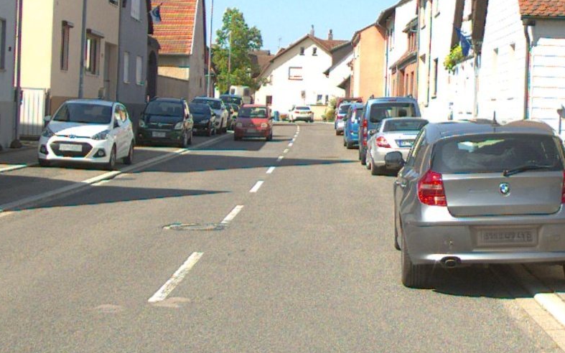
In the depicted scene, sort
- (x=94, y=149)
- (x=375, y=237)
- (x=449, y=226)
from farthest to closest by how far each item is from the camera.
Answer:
(x=94, y=149) > (x=375, y=237) > (x=449, y=226)

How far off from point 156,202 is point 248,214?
2606 mm

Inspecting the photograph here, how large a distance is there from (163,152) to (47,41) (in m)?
5.52

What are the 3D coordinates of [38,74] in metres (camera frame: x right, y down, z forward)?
(-7.78, -3.15, 37.72)

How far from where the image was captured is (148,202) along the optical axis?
19.2 meters

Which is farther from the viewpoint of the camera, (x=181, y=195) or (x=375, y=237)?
(x=181, y=195)

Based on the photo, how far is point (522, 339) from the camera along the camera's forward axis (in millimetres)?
7908

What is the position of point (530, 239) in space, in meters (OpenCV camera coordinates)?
(2.09, 0.51, 9.68)

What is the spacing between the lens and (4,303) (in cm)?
938

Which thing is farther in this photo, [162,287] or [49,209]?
[49,209]

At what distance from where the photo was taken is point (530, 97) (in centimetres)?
2294

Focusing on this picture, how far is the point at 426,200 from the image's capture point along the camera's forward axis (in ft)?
32.2

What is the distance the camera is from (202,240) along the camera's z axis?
13.8 metres

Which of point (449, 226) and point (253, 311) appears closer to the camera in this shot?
point (253, 311)

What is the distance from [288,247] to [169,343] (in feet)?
17.9

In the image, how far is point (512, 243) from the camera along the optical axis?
379 inches

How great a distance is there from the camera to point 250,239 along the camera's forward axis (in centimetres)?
1390

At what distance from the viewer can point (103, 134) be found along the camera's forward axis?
26.7 metres

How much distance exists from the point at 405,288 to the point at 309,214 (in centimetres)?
694

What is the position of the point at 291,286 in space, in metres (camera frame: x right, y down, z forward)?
(0.08, 0.92, 10.31)

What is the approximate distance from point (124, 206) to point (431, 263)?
9.29 m

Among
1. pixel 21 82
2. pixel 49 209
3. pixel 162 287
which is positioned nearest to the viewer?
pixel 162 287

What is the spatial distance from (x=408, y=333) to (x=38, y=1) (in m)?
31.5
